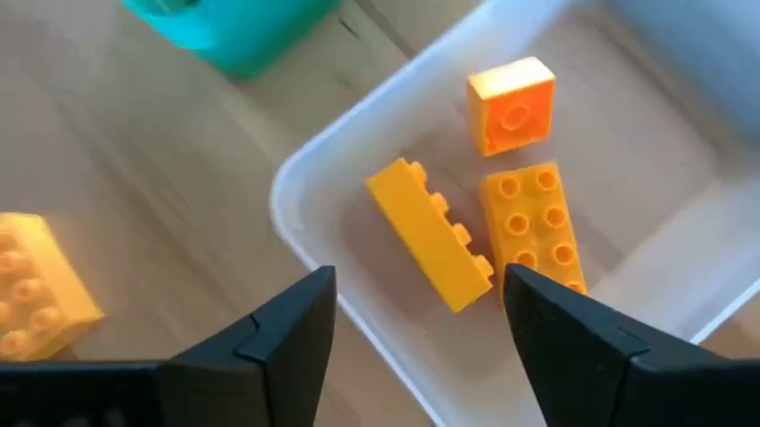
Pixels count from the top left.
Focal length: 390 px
Input: If a cloth is pulled across the picture starting from the left edge, which gets covered first: the studded orange block located at (49, 308) or the yellow brick located at (457, 272)?
(A) the studded orange block
(B) the yellow brick
Output: A
Input: Which piece, left or right, would the yellow brick located at (457, 272) land in if the picture were sliced top to bottom at a point between the studded orange block located at (49, 308) and the yellow brick located at (457, 272)?
(A) left
(B) right
Output: B
